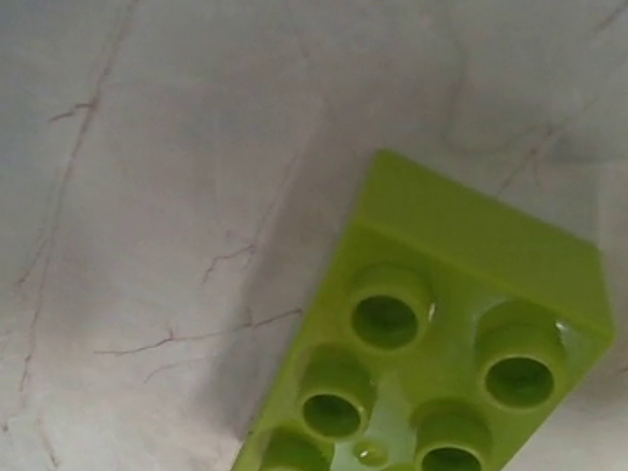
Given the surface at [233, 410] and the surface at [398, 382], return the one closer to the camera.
The surface at [398, 382]
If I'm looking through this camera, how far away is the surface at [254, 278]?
4.1 inches
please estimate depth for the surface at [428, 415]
3.3 inches
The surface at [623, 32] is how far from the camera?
3.0 inches
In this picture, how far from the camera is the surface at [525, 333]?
2.9 inches
